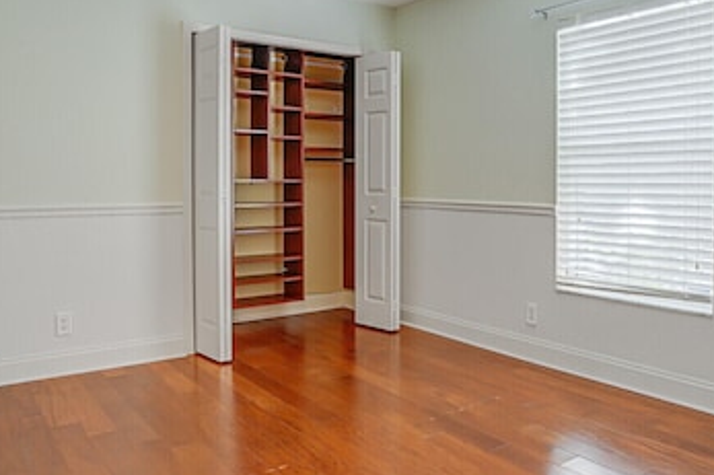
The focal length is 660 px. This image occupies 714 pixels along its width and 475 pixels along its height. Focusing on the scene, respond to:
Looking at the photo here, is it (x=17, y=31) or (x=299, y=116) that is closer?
(x=17, y=31)

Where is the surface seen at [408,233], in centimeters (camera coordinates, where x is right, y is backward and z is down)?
(40, -502, -4)

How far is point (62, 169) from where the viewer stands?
3.81m

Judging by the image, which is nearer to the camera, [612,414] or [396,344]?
[612,414]

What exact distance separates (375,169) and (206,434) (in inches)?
96.4

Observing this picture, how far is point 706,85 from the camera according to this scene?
307 cm

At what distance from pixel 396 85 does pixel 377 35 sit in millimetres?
660

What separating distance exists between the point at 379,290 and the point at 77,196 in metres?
2.15

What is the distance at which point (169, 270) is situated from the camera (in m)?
4.23

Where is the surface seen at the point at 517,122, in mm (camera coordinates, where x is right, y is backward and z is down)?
(1017, -4078, -732)

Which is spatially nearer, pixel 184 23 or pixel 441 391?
pixel 441 391

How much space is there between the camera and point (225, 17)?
434 centimetres

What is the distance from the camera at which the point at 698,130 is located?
3112 mm

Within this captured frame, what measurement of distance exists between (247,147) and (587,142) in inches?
99.0

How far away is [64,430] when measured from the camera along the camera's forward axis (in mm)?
3036

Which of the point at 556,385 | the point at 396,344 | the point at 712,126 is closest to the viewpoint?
the point at 712,126

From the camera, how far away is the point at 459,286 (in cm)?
459

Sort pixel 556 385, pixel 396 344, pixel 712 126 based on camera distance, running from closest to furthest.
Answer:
1. pixel 712 126
2. pixel 556 385
3. pixel 396 344

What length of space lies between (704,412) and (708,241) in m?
0.82

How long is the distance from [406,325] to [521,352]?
3.61 feet

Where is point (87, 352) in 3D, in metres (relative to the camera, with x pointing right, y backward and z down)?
(-1.57, -3.95, 0.66)

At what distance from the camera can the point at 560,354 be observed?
3.89 meters

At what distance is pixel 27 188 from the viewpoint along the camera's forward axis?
3722 millimetres
